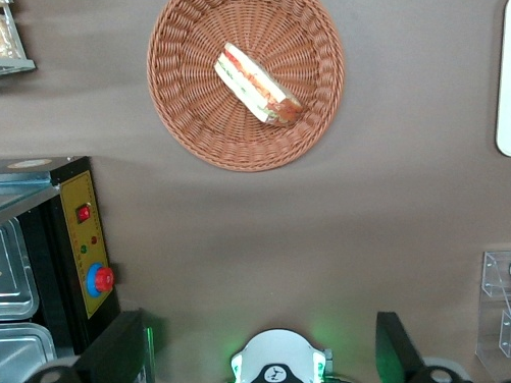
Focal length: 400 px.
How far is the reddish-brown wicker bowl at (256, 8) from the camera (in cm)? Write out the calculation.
Real size: about 28.9 cm
Opposite edges: (148, 68), (343, 68)
Size in pixels = 343 - 148 = 195 px
Distance = focal length * real size / size in pixels = 400 * 28.9 / 195 = 59.3 cm
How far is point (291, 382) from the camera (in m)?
0.651
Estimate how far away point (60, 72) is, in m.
0.637
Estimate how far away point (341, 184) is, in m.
0.695
